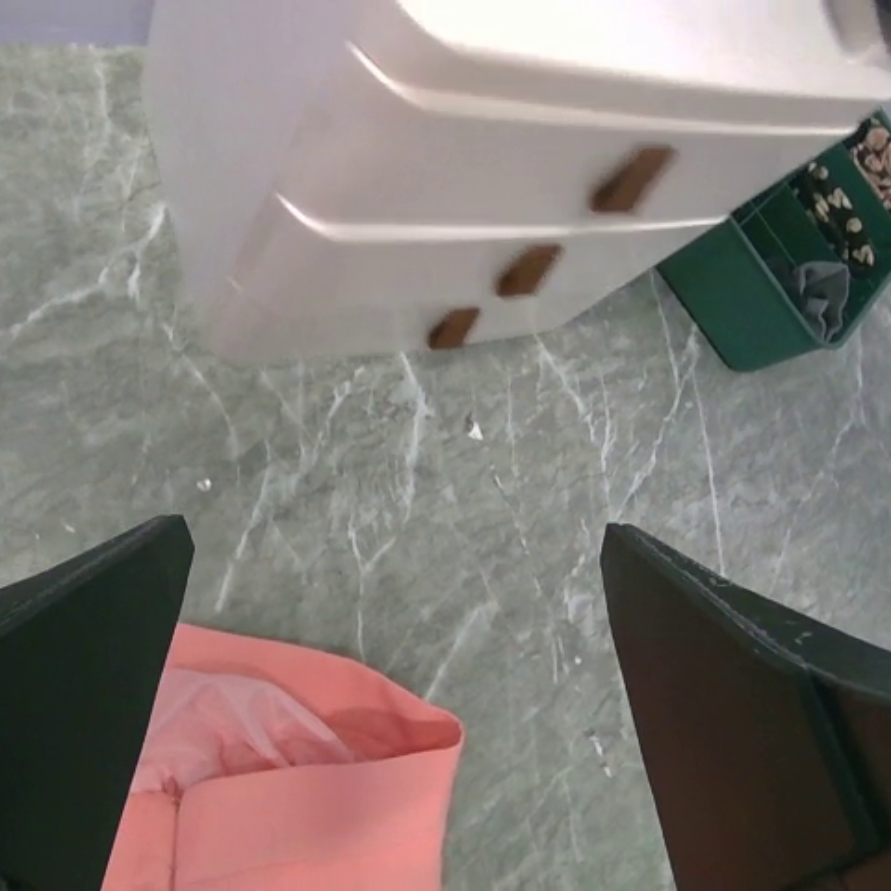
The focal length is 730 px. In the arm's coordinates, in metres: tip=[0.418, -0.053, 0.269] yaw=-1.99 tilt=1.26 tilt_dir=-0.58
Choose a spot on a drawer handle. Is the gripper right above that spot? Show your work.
Drawer handle: pixel (633, 180)
Spot straight below the gripper: (194, 634)
Error right in the image ≈ 0.132 m
Error up in the image ≈ 0.181 m
Image right, in the arm's axes = (cos(yaw), sin(yaw)) = (cos(-1.99), sin(-1.99)) = (-0.407, -0.913)
Image up, in the arm's axes = (-sin(yaw), cos(yaw)) = (0.913, -0.407)
Move = error right × image right + error up × image up = 0.132 × (-0.407, -0.913) + 0.181 × (0.913, -0.407) = (0.112, -0.194) m
Goal = tip + move = (0.418, -0.053) + (0.112, -0.194) = (0.530, -0.247) m
Distance to move = √(0.112² + (-0.194)²) = 0.224 m
Lined up (within 0.02 m)? 0.224 ≥ 0.02, so no
